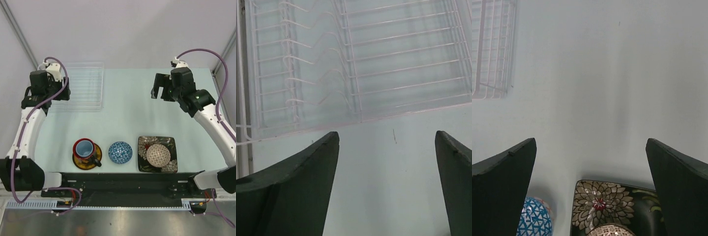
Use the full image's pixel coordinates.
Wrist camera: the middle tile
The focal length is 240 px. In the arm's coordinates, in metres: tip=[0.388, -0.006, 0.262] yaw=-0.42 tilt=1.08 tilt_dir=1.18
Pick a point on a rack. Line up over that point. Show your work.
Rack: at (375, 52)
Spot straight below the gripper: (396, 149)
Offset right in the picture ≈ -0.033 m
Offset up in the picture ≈ 0.166 m
Picture right, in the arm's axes = (cos(yaw), sin(yaw)) = (cos(-0.42), sin(-0.42)) = (0.913, -0.408)
Picture up, in the arm's axes = (-sin(yaw), cos(yaw)) = (0.408, 0.913)
Move = offset right * picture right + offset up * picture up = -0.033 * (0.913, -0.408) + 0.166 * (0.408, 0.913) = (0.038, 0.165) m
Goal = tip + move = (0.388, -0.006) + (0.038, 0.165) = (0.426, 0.159) m
Length of the move = sqrt(0.038^2 + 0.165^2) = 0.169 m
Lined up already (within 0.02 m)? 0.169 >= 0.02, so no
